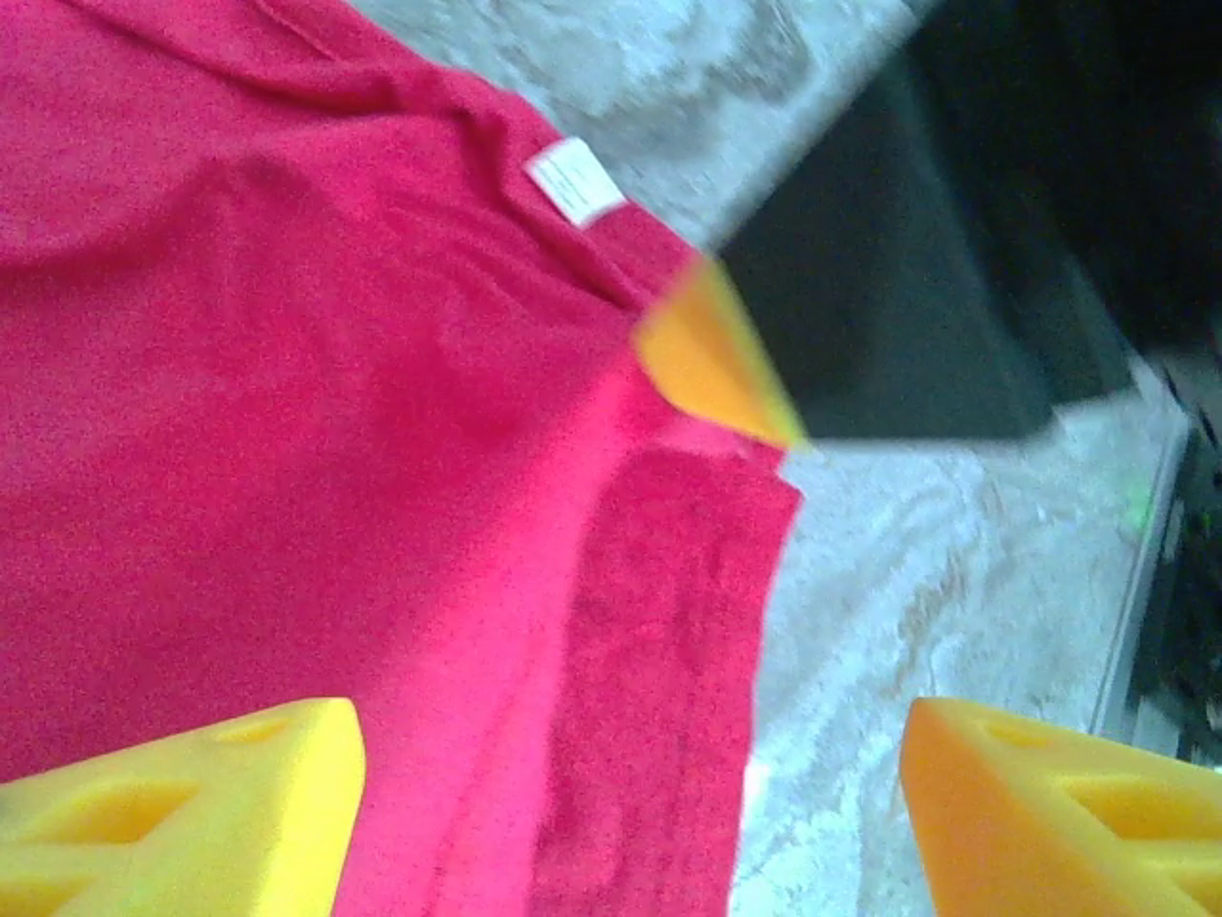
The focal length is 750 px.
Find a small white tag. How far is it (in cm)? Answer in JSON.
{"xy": [573, 182], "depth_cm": 28.4}
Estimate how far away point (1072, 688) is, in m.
0.295
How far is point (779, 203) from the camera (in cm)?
10.4
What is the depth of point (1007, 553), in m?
0.315
